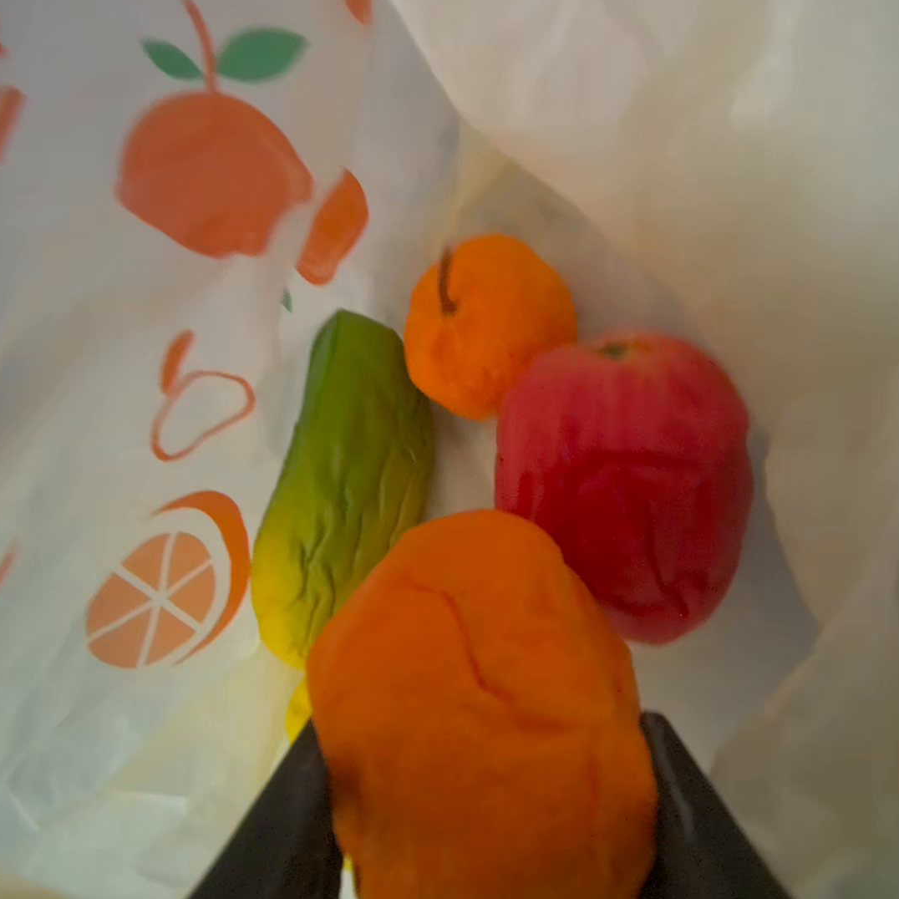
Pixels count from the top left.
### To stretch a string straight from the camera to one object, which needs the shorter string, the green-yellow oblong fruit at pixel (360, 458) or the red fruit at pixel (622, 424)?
the red fruit

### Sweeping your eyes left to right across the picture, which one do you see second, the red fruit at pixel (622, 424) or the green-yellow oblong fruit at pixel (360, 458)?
the red fruit

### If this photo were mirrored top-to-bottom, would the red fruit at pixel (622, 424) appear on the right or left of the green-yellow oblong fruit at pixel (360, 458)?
right

